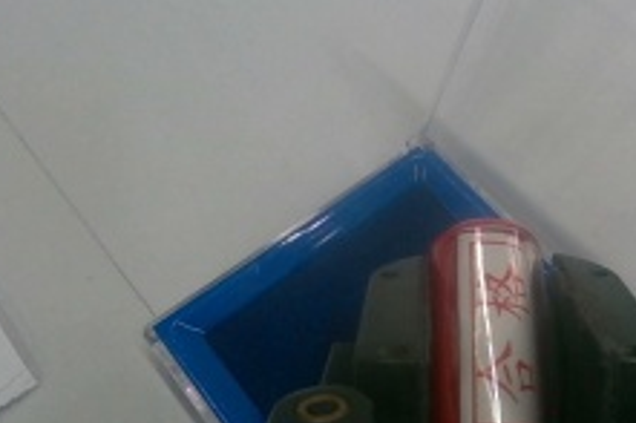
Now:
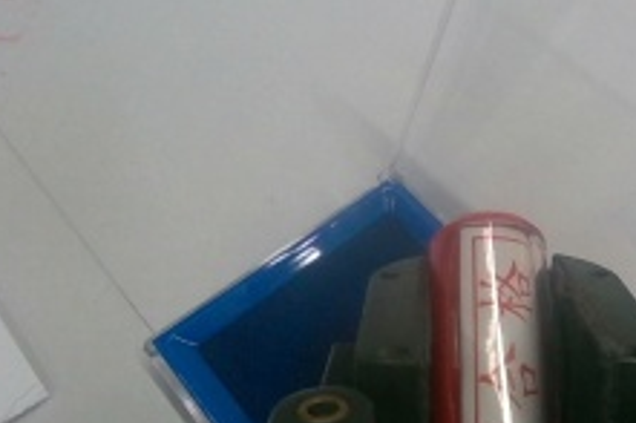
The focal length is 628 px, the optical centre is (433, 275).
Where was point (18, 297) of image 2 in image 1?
[2, 272]
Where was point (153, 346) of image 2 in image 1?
[154, 332]
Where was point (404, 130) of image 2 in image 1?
[432, 91]
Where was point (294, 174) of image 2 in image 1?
[311, 137]
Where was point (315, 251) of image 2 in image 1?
[336, 226]
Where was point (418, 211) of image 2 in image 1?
[452, 181]
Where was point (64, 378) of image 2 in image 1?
[55, 364]
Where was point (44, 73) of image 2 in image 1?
[30, 18]
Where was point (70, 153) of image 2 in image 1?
[59, 110]
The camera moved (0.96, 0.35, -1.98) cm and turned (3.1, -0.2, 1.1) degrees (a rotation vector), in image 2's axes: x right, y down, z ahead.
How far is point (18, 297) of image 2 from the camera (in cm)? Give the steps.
Match in image 1: (2, 272)
Lens distortion: small
Without the rotation = (2, 272) rotated by (-3.1, 0.2, -1.1) degrees = (5, 314)
Disparity in y = 314 - 297 = 17 px
Pixels from centre = 314 - 275 = 39 px
Depth = (focal length * move down - pixels from centre * move ahead) / disparity = (628 * 0.35 - 39 * (-1.98)) / 17 = (219.8 - (-77.22)) / 17 = 297.02 / 17 = 17.5 cm
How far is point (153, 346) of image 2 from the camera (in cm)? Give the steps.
Match in image 1: (154, 332)
Lens distortion: small
Without the rotation = (154, 332) rotated by (-3.1, 0.2, -1.1) degrees = (156, 372)
Disparity in y = 372 - 346 = 26 px
Pixels from centre = 372 - 275 = 97 px
Depth = (focal length * move down - pixels from centre * move ahead) / disparity = (628 * 0.35 - 97 * (-1.98)) / 26 = (219.8 - (-192.06)) / 26 = 411.86 / 26 = 15.8 cm
